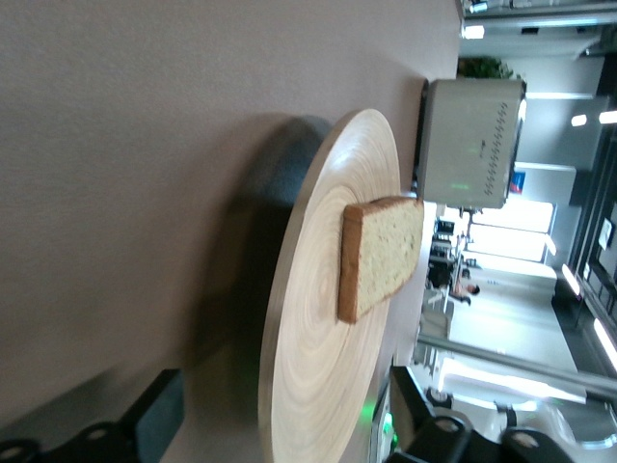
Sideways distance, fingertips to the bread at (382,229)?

7.4 cm to the right

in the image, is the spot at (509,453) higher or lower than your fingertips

lower

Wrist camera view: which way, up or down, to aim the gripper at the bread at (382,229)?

up

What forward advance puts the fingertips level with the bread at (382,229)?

18.0 cm

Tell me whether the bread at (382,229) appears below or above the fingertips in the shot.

above

